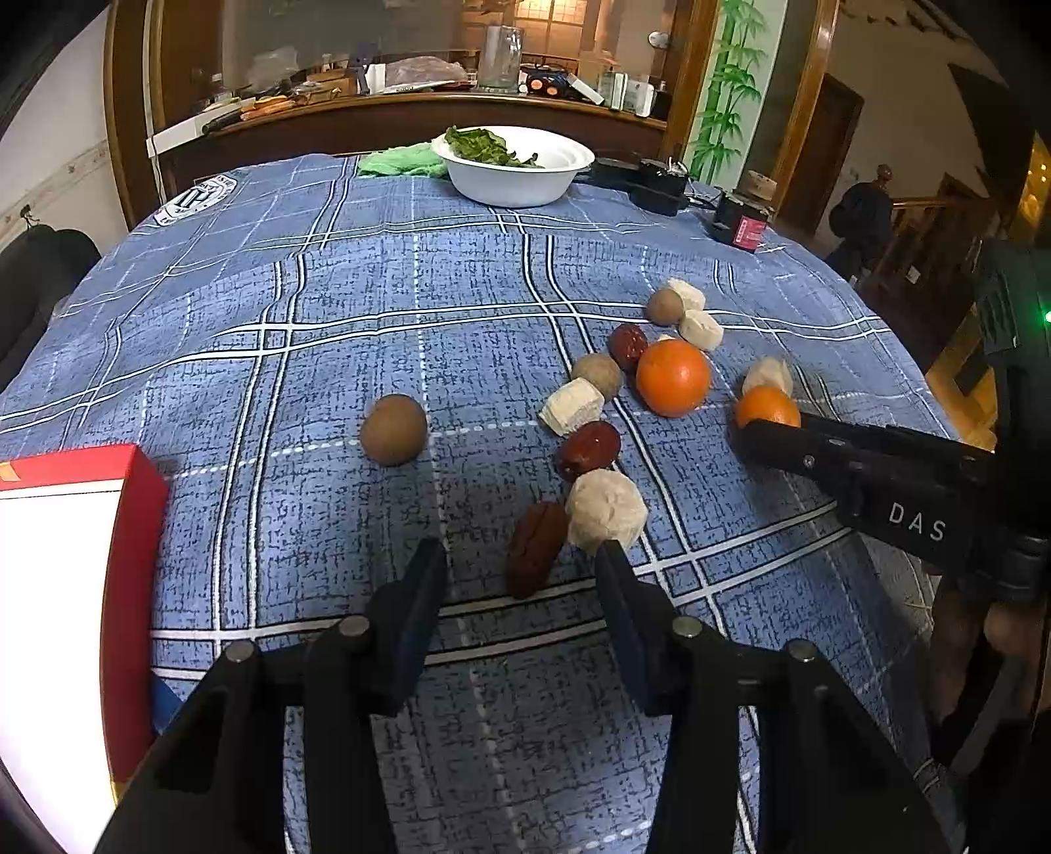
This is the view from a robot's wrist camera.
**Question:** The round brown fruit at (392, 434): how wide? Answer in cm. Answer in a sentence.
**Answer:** A grasp on the round brown fruit at (392, 434) requires a jaw opening of about 2.3 centimeters.

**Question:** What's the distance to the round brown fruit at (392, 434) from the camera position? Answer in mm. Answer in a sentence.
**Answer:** The distance between the lens and the round brown fruit at (392, 434) is 134 millimeters.

